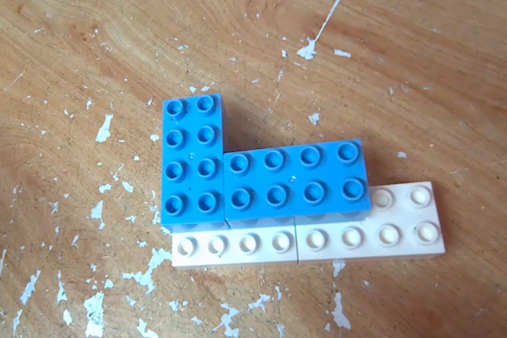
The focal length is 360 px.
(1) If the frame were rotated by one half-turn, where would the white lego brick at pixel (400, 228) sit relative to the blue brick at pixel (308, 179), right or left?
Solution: left
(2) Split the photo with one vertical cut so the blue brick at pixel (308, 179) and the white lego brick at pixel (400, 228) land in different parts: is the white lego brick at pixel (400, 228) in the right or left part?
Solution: right
